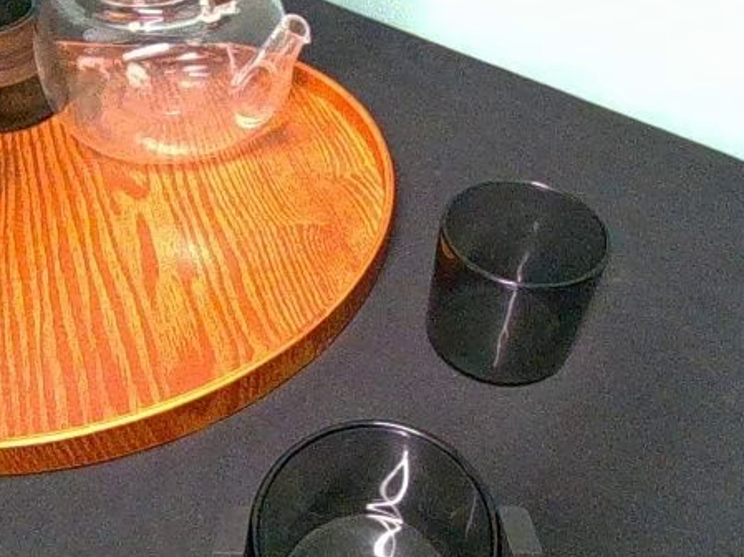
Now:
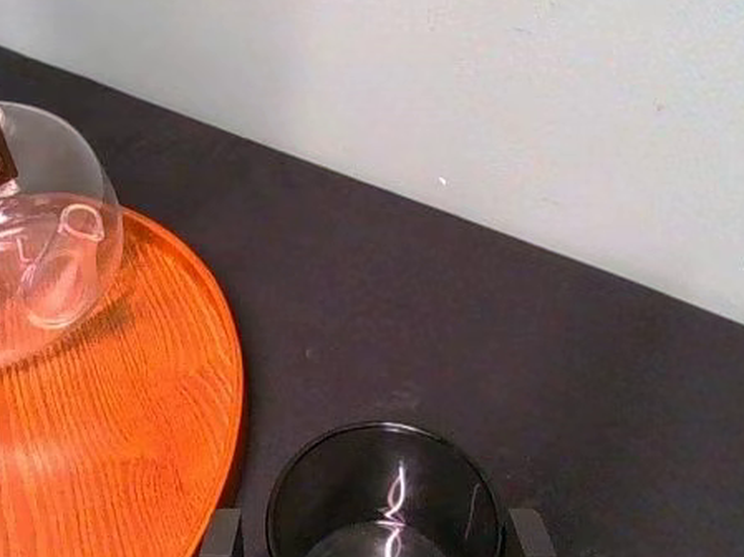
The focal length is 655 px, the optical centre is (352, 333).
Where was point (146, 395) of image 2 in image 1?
[312, 188]
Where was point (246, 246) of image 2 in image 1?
[383, 99]
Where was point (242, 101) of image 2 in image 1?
out of view
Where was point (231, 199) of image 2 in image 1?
[369, 65]
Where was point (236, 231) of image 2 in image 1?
[375, 88]
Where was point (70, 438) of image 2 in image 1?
[255, 210]
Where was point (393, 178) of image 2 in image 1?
[510, 58]
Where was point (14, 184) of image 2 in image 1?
[234, 4]
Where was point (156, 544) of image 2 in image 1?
[328, 276]
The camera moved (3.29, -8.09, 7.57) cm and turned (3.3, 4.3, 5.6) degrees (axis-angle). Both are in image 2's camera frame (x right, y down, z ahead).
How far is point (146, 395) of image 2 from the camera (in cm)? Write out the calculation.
Same point in image 1: (312, 188)
Lens distortion: small
Without the rotation = (312, 188) rotated by (-3.3, -4.3, -5.6) degrees = (251, 233)
Parallax in y = 233 - 395 = -162 px
Pixels from centre = 233 - 333 = -100 px
Depth = (focal length × move down - pixels from centre × move ahead) / parallax = (655 × (-8.09) - (-100) × 7.57) / (-162) = (-5298.95 - (-757)) / (-162) = -4541.95 / (-162) = 28.0 cm
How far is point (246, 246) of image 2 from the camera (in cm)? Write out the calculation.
Same point in image 1: (383, 99)
Lens distortion: small
Without the rotation = (383, 99) rotated by (-3.3, -4.3, -5.6) degrees = (313, 141)
Parallax in y = 141 - 246 = -105 px
Pixels from centre = 141 - 333 = -192 px
Depth = (focal length × move down - pixels from centre × move ahead) / parallax = (655 × (-8.09) - (-192) × 7.57) / (-105) = (-5298.95 - (-1453.44)) / (-105) = -3845.51 / (-105) = 36.6 cm
